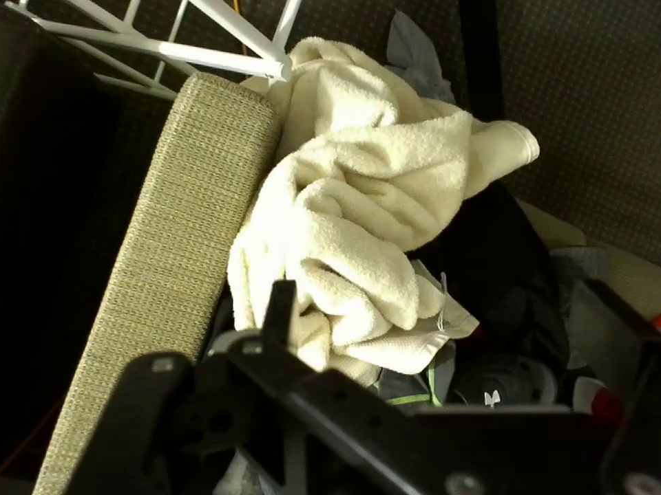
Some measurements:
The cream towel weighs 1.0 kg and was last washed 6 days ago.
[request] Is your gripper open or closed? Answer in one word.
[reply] Open
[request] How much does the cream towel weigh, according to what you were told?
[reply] 1.0 kg
[request] Would you say the woven couch armrest near (167, 221) sits under 0.8m away from the camera? Reply YES or NO.
[reply] YES
[request] Please compute the straight-line distance between the woven couch armrest near (167, 221) and the spot at pixel (448, 27). Report lengths in meters.
[reply] roughly 0.978m
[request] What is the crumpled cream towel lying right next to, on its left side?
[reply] A long beige woven-fabric piece
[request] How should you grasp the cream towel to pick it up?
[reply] Pinch a raised fold and lift
